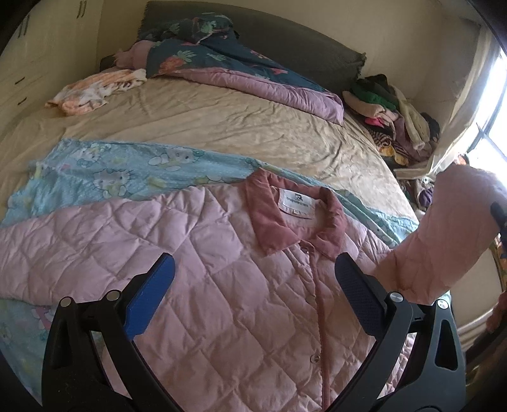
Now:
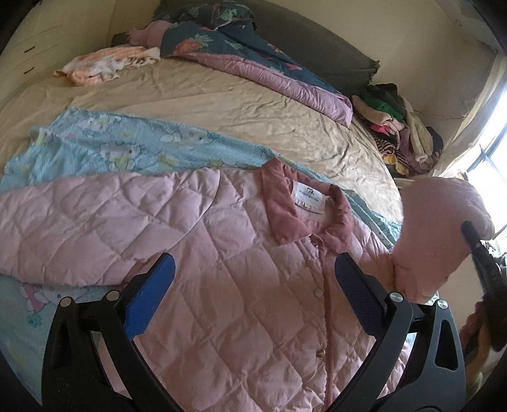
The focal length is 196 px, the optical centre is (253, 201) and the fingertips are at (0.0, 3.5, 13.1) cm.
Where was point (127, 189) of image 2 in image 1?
[119, 215]
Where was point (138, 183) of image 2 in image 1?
[128, 209]
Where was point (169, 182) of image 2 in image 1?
[156, 205]
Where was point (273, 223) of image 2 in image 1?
[260, 234]
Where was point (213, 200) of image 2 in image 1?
[198, 217]
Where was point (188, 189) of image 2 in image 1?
[174, 209]
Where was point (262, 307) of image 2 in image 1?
[251, 316]
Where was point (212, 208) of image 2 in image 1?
[198, 225]
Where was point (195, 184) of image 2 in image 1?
[181, 204]
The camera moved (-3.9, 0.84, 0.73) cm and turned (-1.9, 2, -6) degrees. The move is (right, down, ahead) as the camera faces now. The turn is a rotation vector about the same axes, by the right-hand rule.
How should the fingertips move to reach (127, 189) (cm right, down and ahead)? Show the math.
Match in image 1: (119, 215)
Lens distortion: too large to triangulate
Estimated depth ≈ 24.1 cm
Right of the camera ≈ -18.2 cm
Down from the camera ≈ -1.8 cm
Offset = (right, down, depth) - fingertips = (-18.2, -1.8, 24.1) - (0.0, 3.5, 13.1) = (-18.2, -5.3, 11.0) cm
Would closing now pinch that exact spot? no
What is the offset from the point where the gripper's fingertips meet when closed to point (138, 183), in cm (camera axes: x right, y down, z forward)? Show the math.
Match in image 1: (128, 209)
Lens distortion: too large to triangulate
Estimated depth ≈ 25.3 cm
Right of the camera ≈ -17.0 cm
Down from the camera ≈ -2.6 cm
Offset = (right, down, depth) - fingertips = (-17.0, -2.6, 25.3) - (0.0, 3.5, 13.1) = (-17.0, -6.1, 12.2) cm
Would closing now pinch that exact spot? no
